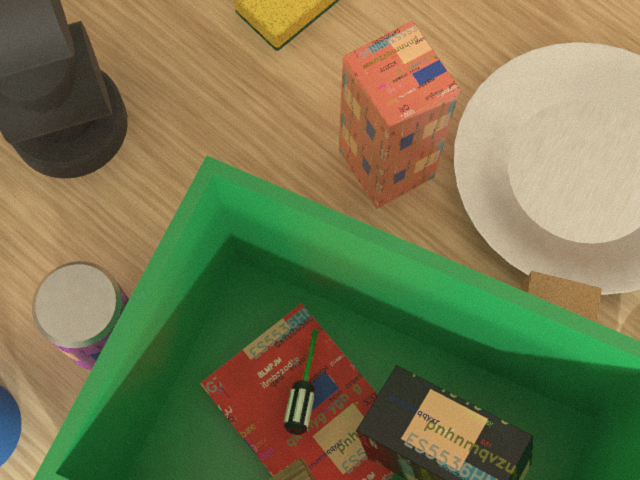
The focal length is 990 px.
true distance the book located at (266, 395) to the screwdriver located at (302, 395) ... 4.6 centimetres
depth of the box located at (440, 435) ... 77.1 centimetres
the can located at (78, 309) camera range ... 80.8 centimetres
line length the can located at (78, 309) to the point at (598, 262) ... 47.5 centimetres
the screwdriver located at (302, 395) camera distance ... 84.9 centimetres
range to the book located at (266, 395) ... 88.0 centimetres
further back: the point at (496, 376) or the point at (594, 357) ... The point at (496, 376)
